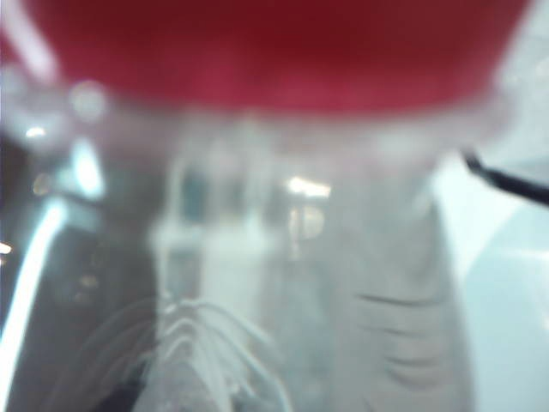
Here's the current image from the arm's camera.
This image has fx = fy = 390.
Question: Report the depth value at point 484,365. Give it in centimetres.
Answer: 18.0 centimetres

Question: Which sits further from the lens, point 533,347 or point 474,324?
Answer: point 474,324

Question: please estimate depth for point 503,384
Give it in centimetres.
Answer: 17.2 centimetres

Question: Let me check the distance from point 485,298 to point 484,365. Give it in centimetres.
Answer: 3.3 centimetres

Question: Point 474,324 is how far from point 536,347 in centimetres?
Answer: 2.9 centimetres

